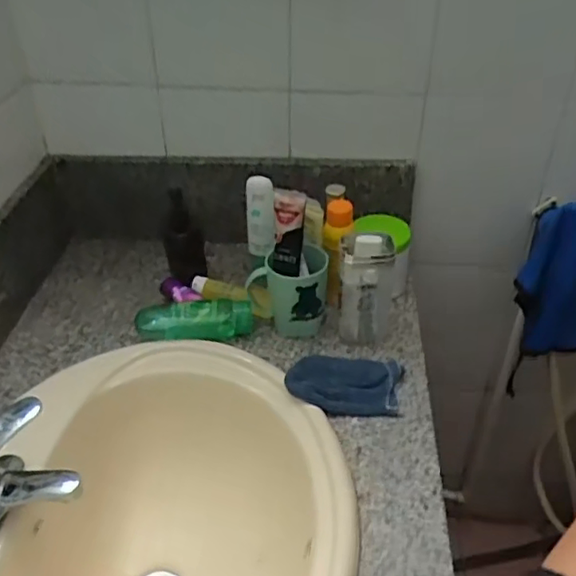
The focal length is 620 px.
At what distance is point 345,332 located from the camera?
82.5 cm

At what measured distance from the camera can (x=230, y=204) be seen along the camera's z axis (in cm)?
97.2

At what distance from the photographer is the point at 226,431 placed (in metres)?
0.748

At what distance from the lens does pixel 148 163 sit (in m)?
0.918

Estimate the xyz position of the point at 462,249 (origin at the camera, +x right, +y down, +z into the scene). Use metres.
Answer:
(0.285, -0.063, 1.008)

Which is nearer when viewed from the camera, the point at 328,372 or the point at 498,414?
the point at 328,372

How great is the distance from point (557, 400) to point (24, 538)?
912mm

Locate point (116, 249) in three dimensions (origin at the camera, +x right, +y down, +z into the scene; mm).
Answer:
(-277, -62, 991)

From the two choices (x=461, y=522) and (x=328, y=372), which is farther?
(x=461, y=522)

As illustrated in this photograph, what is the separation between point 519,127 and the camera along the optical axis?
30.61 inches

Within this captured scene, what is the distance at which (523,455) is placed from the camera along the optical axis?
134.5cm

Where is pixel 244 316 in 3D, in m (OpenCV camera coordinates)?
(-0.059, 0.038, 0.833)

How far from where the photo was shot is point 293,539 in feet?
2.440

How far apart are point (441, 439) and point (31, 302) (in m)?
0.872

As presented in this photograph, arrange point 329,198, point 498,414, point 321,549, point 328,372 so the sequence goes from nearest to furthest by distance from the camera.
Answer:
point 321,549, point 328,372, point 329,198, point 498,414

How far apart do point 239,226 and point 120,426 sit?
0.389 metres

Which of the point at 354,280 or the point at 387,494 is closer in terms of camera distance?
the point at 387,494

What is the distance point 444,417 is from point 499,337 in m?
0.224

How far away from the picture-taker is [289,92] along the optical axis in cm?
88.6

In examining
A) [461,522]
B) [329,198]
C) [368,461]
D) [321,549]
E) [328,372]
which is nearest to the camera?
[321,549]

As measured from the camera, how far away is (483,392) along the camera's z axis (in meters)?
1.274

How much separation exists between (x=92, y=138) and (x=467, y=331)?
76.2 centimetres

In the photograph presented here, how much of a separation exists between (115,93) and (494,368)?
0.870 metres
